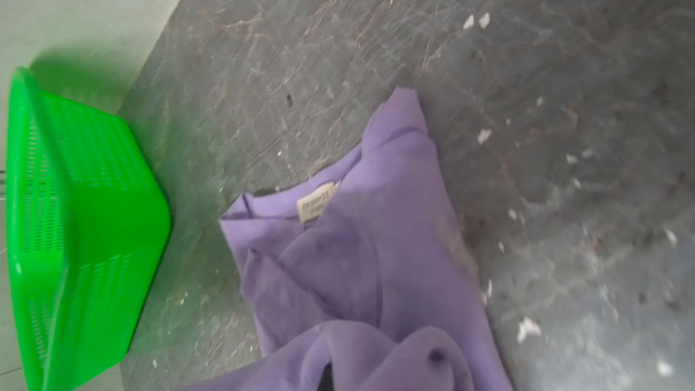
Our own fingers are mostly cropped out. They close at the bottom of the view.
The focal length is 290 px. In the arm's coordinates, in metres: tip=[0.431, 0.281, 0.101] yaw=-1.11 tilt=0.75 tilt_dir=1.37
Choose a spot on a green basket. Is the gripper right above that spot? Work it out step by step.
Green basket: pixel (78, 240)
Where the gripper would land: (437, 303)
Error right in the image ≈ -0.283 m
Error up in the image ≈ 0.024 m
Image right, in the arm's axes = (cos(yaw), sin(yaw)) = (cos(-1.11), sin(-1.11)) = (0.445, -0.896)
Image up, in the arm's axes = (-sin(yaw), cos(yaw)) = (0.896, 0.445)
Move = error right × image right + error up × image up = -0.283 × (0.445, -0.896) + 0.024 × (0.896, 0.445) = (-0.104, 0.264) m
Goal = tip + move = (0.431, 0.281) + (-0.104, 0.264) = (0.327, 0.545) m
Length of the move = √((-0.104)² + 0.264²) = 0.284 m
Lined up (within 0.02 m)? 0.284 ≥ 0.02, so no
